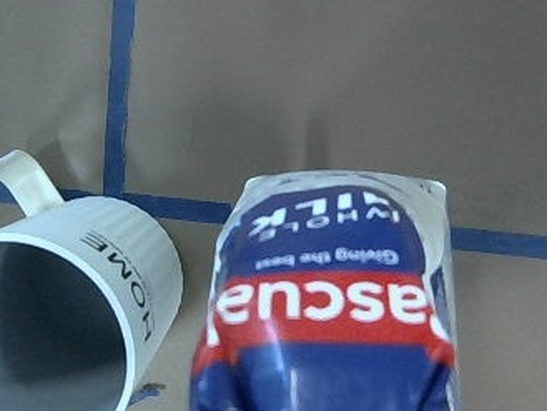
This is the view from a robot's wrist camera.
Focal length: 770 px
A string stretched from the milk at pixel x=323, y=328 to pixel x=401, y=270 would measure 2.0 centimeters.
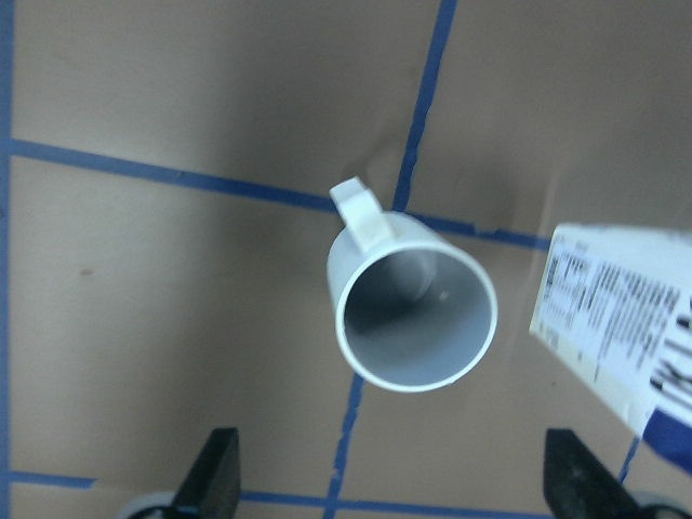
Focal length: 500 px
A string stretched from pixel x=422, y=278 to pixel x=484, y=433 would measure 16.6 centimeters.
